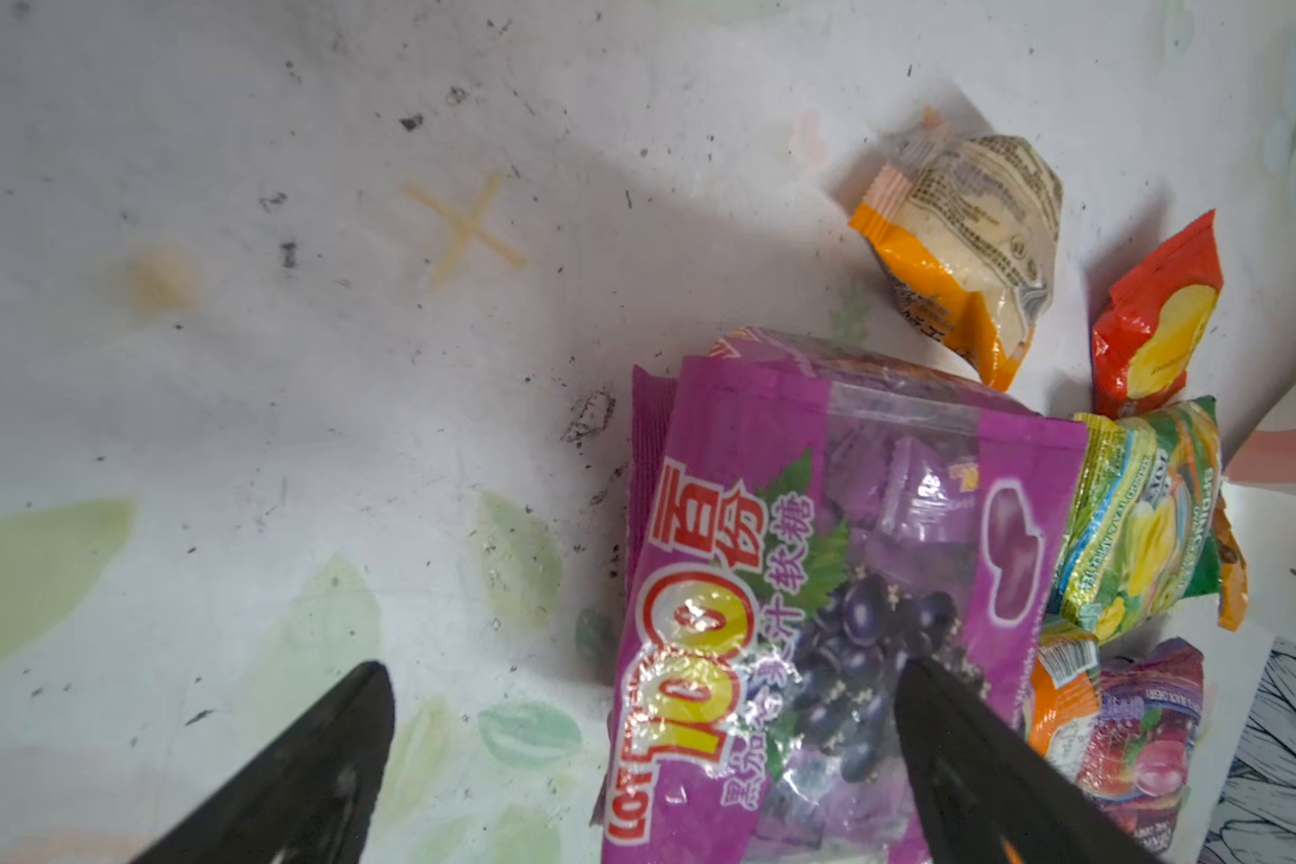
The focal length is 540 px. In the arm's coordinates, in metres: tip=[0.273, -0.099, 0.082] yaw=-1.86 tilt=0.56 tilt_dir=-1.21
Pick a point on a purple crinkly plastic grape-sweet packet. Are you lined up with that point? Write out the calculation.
Purple crinkly plastic grape-sweet packet: at (843, 554)
Spot straight below the gripper: (529, 536)
Offset right in the image ~ 0.054 m
Offset up in the image ~ 0.010 m (measured parallel to the ground, though from here the point appears below the landing spot)
Image right, in the arm's axes = (cos(yaw), sin(yaw)) = (cos(-1.86), sin(-1.86)) = (-0.285, -0.958)
Image up, in the arm's axes = (-sin(yaw), cos(yaw)) = (0.958, -0.285)
Move = offset right * image right + offset up * image up = 0.054 * (-0.285, -0.958) + 0.010 * (0.958, -0.285) = (-0.006, -0.055) m
New position = tip + move = (0.273, -0.099) + (-0.006, -0.055) = (0.267, -0.154) m
Length of the move = sqrt((-0.006)**2 + (-0.055)**2) = 0.055 m
Lined up (within 0.02 m)? 0.055 >= 0.02, so no
